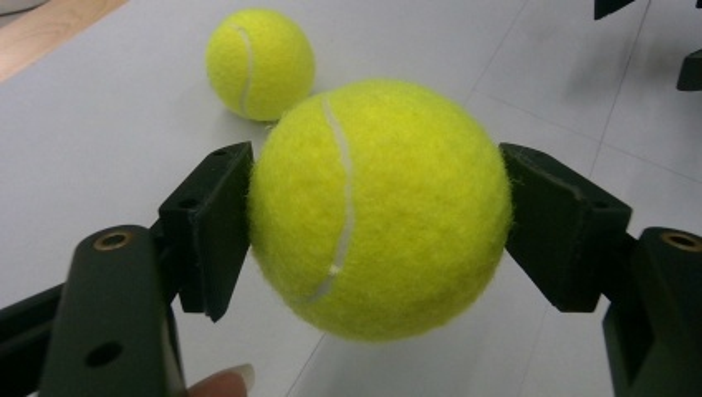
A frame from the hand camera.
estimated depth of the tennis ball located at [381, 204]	7.8 centimetres
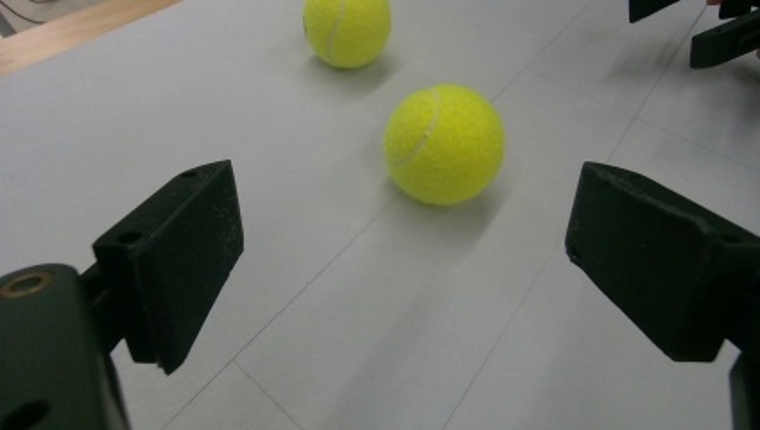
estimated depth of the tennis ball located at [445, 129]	19.1 centimetres
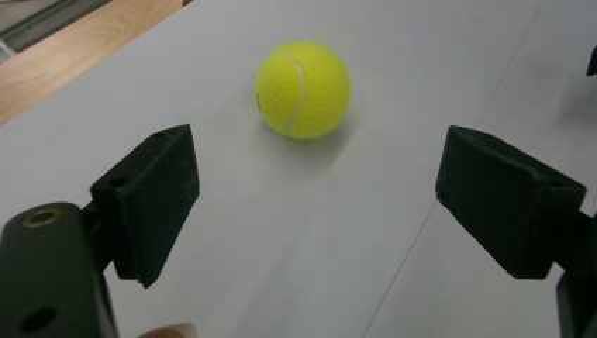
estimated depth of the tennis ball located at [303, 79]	18.7 centimetres
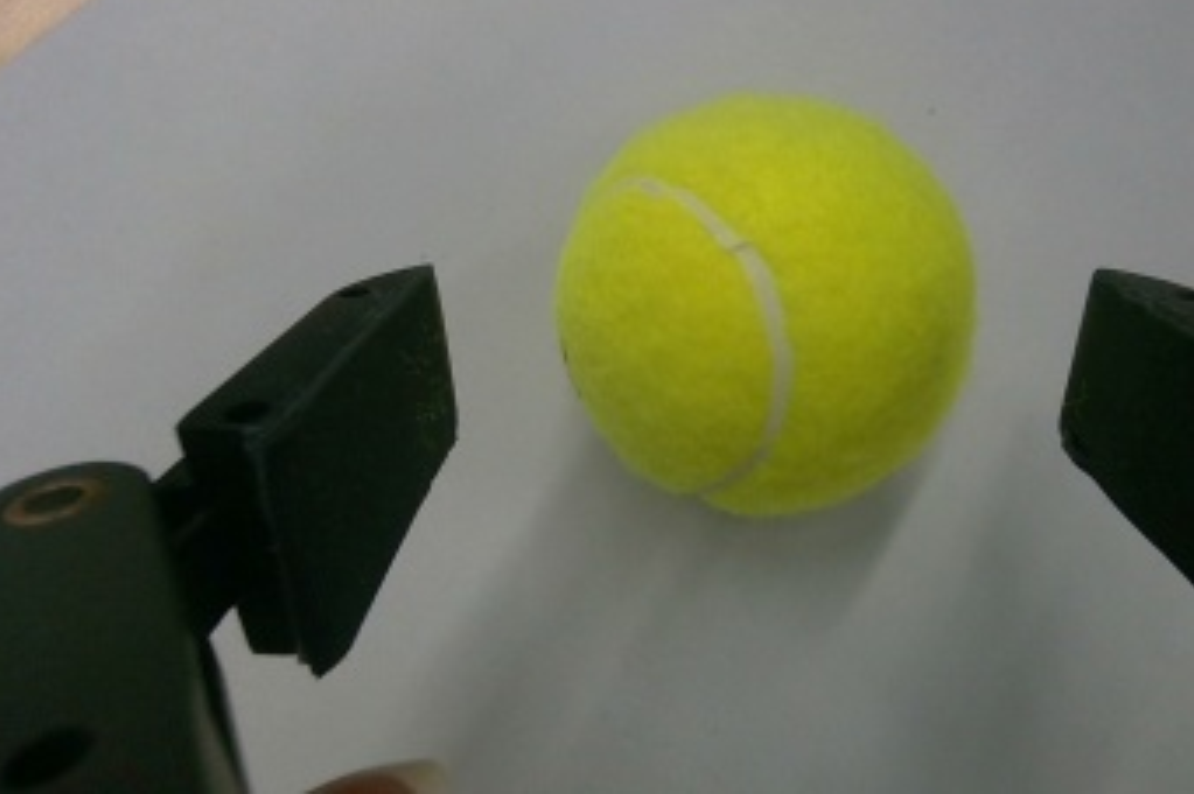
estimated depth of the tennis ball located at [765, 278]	9.6 centimetres
